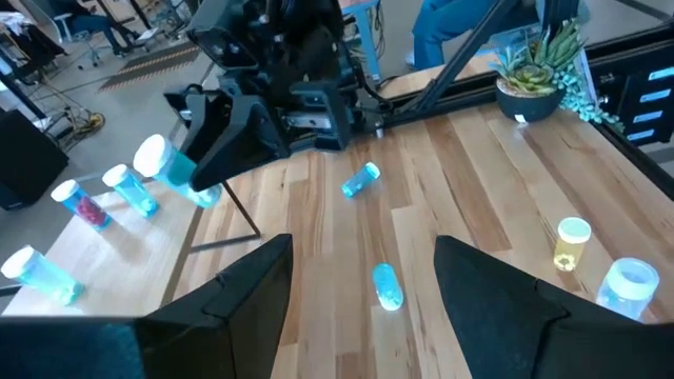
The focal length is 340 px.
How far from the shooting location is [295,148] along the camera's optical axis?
659mm

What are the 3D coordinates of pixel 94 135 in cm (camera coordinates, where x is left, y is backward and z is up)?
(245.8, -338.9, 57.4)

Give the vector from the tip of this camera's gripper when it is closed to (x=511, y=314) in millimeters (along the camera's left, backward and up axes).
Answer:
(-25, 41, -6)

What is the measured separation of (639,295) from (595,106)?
0.330 m

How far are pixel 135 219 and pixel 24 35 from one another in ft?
19.421

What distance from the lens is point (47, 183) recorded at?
2895 mm

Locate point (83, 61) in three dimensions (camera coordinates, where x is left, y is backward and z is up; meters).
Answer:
(3.886, -5.132, 1.992)

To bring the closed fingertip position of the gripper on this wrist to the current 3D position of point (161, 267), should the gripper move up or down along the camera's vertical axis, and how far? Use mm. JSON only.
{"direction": "down", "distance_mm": 54}

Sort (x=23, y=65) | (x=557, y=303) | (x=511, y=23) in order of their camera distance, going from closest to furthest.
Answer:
(x=557, y=303) → (x=511, y=23) → (x=23, y=65)

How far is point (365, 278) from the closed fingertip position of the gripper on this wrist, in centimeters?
32.6

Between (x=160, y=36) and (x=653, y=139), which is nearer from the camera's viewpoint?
(x=653, y=139)

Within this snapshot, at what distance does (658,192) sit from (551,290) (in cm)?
46.0

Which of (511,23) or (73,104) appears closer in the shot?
(511,23)

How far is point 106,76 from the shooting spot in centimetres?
465.5

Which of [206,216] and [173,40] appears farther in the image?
[173,40]

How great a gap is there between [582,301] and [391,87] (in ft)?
2.341

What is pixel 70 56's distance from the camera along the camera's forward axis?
198.16 inches

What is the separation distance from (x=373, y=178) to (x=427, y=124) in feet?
0.524

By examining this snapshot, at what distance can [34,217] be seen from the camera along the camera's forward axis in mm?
2589

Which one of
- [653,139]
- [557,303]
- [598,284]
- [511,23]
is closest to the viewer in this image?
[557,303]

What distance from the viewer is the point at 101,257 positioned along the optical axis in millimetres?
366

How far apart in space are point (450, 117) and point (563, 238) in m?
0.330

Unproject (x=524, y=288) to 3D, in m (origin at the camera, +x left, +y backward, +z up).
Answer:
(-0.038, -0.070, -0.020)

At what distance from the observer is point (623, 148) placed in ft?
1.471

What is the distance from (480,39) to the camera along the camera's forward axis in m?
0.525

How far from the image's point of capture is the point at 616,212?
1.277ft

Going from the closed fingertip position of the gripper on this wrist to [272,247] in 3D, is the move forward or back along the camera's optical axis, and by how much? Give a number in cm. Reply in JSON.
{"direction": "back", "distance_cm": 1.7}
